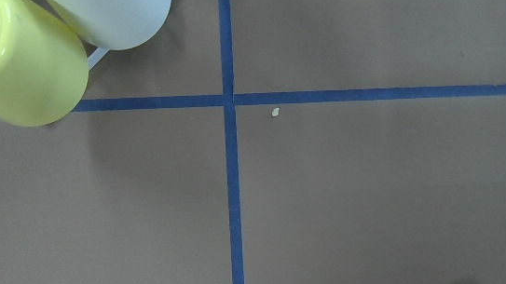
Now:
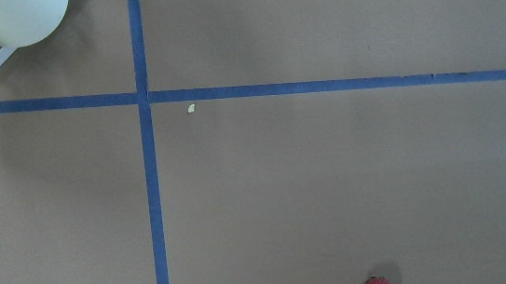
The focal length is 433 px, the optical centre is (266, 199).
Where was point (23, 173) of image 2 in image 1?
[112, 170]
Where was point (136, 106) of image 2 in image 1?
[222, 108]
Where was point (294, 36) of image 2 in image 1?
[384, 40]
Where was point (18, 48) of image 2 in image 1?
[116, 50]
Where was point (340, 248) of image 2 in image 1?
[419, 261]
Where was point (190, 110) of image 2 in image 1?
[274, 114]
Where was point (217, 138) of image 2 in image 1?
[299, 142]
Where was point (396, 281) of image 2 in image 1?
out of view
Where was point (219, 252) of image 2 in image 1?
[295, 258]
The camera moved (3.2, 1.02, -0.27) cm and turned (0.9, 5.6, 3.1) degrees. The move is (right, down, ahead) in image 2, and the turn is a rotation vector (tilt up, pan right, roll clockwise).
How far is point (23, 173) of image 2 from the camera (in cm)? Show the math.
In image 1: (112, 170)
Lens distortion: small
With the camera's turn undone = (112, 170) rotated by (-0.9, -5.6, -3.1) degrees = (61, 186)
Shift in x = 61 − 23 = 38 px
Pixels from centre = 61 − 266 = -205 px
Depth = (focal length × move right − pixels from centre × move ahead) / shift = (433 × 3.2 − (-205) × (-0.27)) / 38 = (1385.6 − 55.35) / 38 = 1330.25 / 38 = 35.0 cm
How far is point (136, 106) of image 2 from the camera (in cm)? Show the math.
In image 1: (222, 108)
Lens distortion: small
With the camera's turn undone = (222, 108) rotated by (-0.9, -5.6, -3.1) degrees = (174, 117)
Shift in x = 174 − 136 = 38 px
Pixels from centre = 174 − 266 = -92 px
Depth = (focal length × move right − pixels from centre × move ahead) / shift = (433 × 3.2 − (-92) × (-0.27)) / 38 = (1385.6 − 24.84) / 38 = 1360.76 / 38 = 35.8 cm
